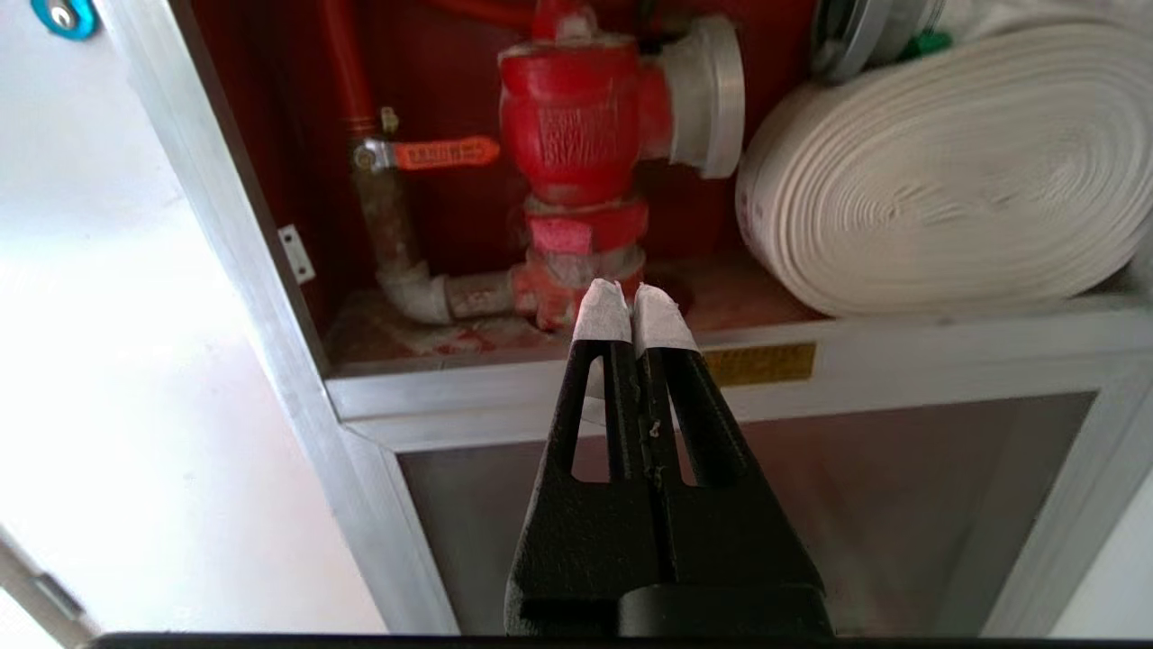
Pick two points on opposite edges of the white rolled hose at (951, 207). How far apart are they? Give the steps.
Physical size ≈ 18.0 cm
Endpoints: (938, 52), (960, 303)
Apparent size = √((960 - 938)² + (303 - 52)²) = 252 px
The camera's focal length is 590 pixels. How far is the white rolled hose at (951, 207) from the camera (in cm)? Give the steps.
Depth = focal length × physical size / apparent size = 590 × 18.0 / 252 = 42.1 cm
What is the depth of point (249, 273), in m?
0.38
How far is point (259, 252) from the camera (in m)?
0.37
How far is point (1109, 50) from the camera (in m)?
0.35
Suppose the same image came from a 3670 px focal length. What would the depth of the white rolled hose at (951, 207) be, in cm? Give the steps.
Depth = focal length × physical size / apparent size = 3670 × 18.0 / 252 = 262.1 cm
